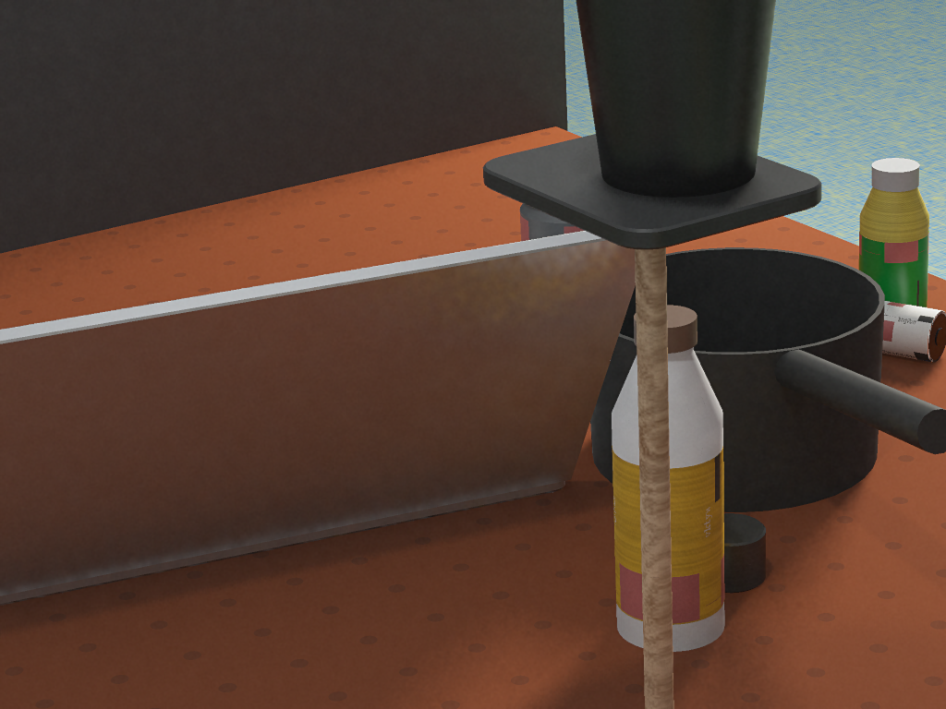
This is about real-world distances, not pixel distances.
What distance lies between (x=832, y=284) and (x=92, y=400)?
0.481m

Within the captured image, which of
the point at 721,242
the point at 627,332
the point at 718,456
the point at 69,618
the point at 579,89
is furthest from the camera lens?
the point at 579,89

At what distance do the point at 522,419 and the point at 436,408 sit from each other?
59 mm

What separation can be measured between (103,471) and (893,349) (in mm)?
549

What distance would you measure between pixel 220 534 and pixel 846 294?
1.303ft

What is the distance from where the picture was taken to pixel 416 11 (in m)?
1.890

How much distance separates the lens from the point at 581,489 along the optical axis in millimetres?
1335

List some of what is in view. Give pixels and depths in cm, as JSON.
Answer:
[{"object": "pot", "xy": [787, 385], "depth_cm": 125.5}, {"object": "laptop", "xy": [299, 409], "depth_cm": 118.3}]

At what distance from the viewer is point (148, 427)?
1.152 metres

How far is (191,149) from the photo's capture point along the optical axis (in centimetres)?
182.0

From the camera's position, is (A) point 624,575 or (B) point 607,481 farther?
(B) point 607,481

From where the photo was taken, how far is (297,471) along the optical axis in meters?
1.229

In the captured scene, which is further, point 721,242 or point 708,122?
point 721,242

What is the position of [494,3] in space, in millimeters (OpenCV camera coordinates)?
(18, -287, 1928)

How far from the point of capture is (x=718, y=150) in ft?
2.902

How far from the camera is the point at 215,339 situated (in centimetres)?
111.1

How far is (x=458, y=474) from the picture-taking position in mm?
1286

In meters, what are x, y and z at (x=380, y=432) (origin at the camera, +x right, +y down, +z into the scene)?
(-0.048, 0.041, 1.225)
